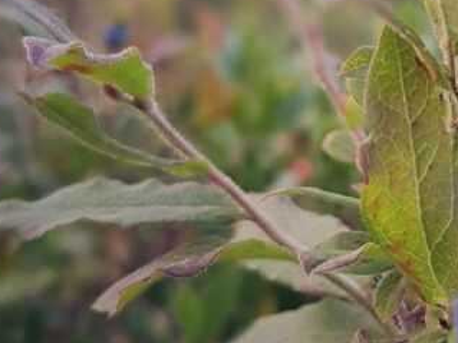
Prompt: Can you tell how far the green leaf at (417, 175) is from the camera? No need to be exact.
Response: Roughly 16cm

